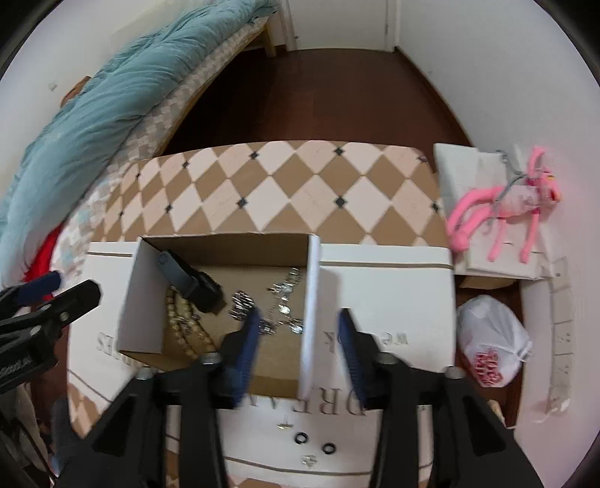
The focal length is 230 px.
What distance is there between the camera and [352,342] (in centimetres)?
8.8

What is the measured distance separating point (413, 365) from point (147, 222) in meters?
0.390

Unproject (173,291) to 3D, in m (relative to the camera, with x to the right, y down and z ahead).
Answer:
(-0.147, 0.043, 0.241)

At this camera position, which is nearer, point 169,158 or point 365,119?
point 169,158

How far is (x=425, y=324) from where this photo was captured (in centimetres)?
20.1

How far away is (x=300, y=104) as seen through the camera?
1.046 metres

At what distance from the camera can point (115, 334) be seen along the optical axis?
236 millimetres

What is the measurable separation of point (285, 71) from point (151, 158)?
144.0 cm

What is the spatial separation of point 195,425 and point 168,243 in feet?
0.643

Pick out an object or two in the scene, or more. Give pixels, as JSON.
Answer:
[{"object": "pink plush toy", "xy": [499, 202]}, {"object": "silver chain", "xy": [281, 300]}, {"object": "white plastic bag", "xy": [491, 345]}]

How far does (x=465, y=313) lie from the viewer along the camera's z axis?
52.6cm

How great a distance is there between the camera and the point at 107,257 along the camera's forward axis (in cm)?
28.6

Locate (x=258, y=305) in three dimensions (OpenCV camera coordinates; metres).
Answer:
(-0.040, 0.050, 0.229)

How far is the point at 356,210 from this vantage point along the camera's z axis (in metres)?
0.257

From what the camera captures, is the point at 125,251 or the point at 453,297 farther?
the point at 125,251

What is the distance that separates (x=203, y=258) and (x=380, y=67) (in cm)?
181.0

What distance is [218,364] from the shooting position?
7.4cm
